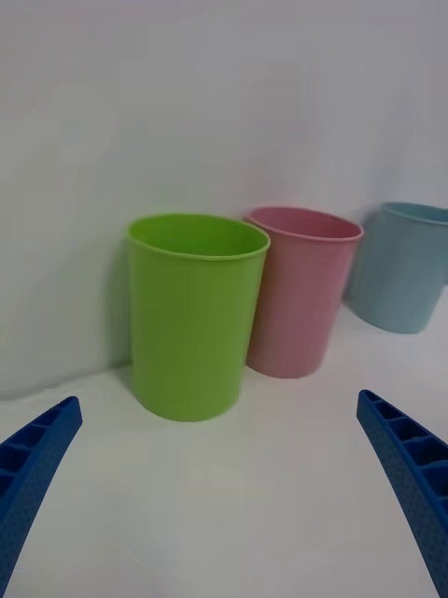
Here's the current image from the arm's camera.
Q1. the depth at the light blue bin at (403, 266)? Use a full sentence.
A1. Along the camera's viewing axis, the light blue bin at (403, 266) is 673 mm out.

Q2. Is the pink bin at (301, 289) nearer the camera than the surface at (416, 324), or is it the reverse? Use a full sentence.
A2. Of the pink bin at (301, 289) and the surface at (416, 324), nearest the camera position is the pink bin at (301, 289).

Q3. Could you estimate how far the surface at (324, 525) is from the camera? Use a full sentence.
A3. From the viewpoint of this photo, the surface at (324, 525) is 349 mm away.

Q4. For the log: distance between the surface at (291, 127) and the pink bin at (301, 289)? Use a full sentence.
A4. The surface at (291, 127) and the pink bin at (301, 289) are 244 mm apart.

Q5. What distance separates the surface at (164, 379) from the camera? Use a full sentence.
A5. Along the camera's viewing axis, the surface at (164, 379) is 432 mm out.

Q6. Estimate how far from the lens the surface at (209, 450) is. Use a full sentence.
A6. In camera coordinates, the surface at (209, 450) has a depth of 422 mm.

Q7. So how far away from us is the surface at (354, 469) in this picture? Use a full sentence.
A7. The surface at (354, 469) lies at roughly 413 mm from the camera.

